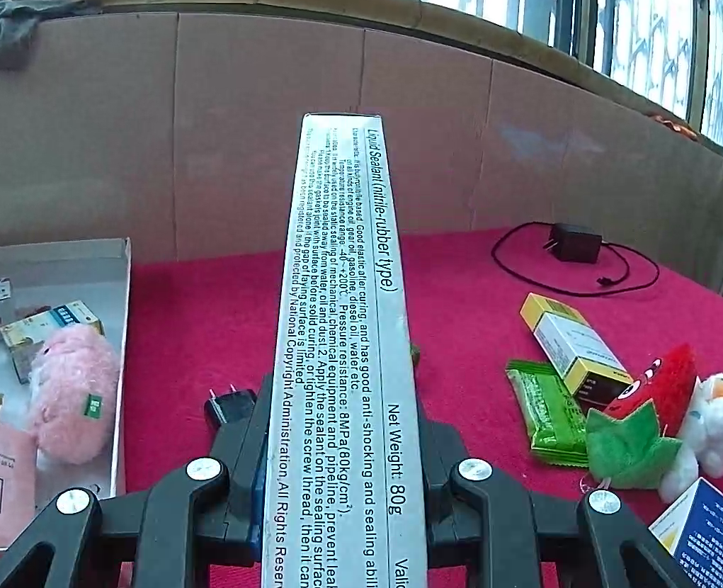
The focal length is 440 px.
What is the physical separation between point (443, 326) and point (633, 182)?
2.461 ft

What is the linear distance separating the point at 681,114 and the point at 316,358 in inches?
68.79

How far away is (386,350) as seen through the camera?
90 millimetres

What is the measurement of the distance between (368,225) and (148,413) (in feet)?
0.62

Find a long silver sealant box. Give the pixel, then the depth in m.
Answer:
(344,389), 0.083 m

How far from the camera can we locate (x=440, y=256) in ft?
1.65

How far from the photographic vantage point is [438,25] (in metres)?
0.49

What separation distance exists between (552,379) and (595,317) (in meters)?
0.16

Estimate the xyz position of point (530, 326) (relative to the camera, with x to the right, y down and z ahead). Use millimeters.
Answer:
(138, 27, 337)

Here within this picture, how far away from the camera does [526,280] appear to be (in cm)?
46.1

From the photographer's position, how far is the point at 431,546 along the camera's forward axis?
0.07m

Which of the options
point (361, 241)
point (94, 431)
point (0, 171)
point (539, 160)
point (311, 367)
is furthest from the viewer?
point (539, 160)

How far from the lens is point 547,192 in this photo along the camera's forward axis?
661mm

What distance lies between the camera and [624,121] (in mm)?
713

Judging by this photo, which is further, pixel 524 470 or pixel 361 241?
pixel 524 470

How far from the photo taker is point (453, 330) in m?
0.35

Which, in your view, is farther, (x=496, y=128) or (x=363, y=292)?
(x=496, y=128)

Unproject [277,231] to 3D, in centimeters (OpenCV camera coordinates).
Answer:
(-9.0, -6.8, 46.2)

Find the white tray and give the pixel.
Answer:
(125, 275)
